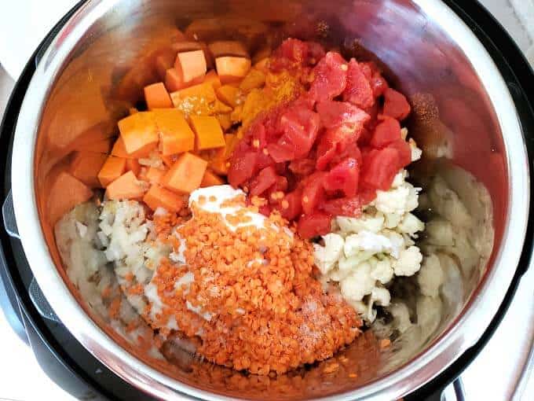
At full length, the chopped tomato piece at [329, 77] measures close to 3 cm.
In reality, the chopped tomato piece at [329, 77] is 2 cm wide.
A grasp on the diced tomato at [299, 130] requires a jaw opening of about 2 cm.
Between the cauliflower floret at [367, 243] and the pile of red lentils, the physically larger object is the pile of red lentils.
